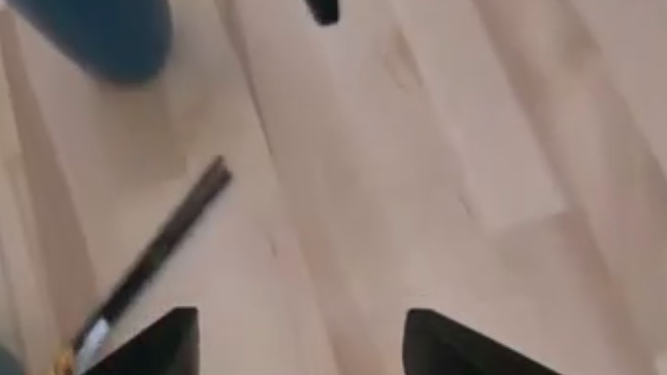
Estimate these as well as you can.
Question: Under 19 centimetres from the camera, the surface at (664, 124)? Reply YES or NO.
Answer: NO

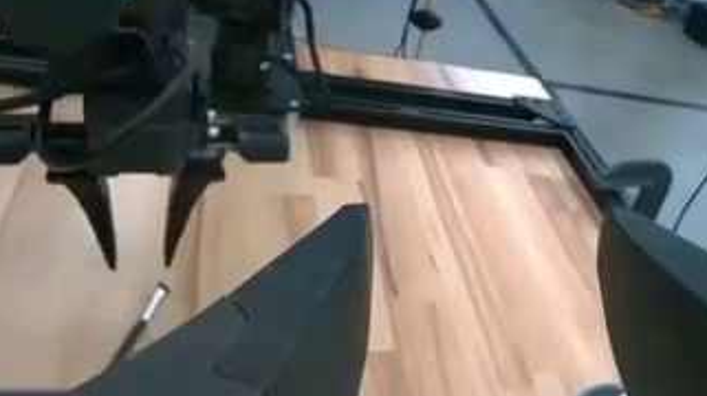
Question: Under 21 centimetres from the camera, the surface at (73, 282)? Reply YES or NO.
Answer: NO

